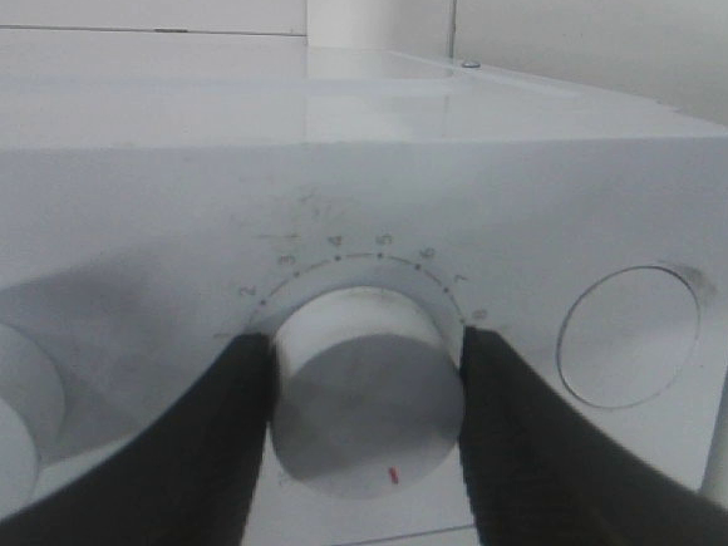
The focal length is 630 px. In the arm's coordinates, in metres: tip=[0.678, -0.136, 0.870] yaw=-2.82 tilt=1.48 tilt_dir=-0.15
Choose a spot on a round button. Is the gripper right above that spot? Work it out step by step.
Round button: at (630, 331)
Spot straight below the gripper: (362, 384)
Error right in the picture ~ -0.007 m (measured parallel to the ground, though from here the point appears right of the landing spot)
Error up in the picture ~ 0.010 m
Picture right, in the arm's axes = (cos(yaw), sin(yaw)) = (cos(-2.82), sin(-2.82)) = (-0.949, -0.316)
Picture up, in the arm's axes = (-sin(yaw), cos(yaw)) = (0.316, -0.949)
Move = error right * picture right + error up * picture up = -0.007 * (-0.949, -0.316) + 0.010 * (0.316, -0.949) = (0.010, -0.007) m
New position = tip + move = (0.678, -0.136) + (0.010, -0.007) = (0.688, -0.143) m
Length of the move = sqrt(0.010**2 + (-0.007)**2) = 0.012 m
Lined up (within 0.02 m)? 0.012 < 0.02, so yes
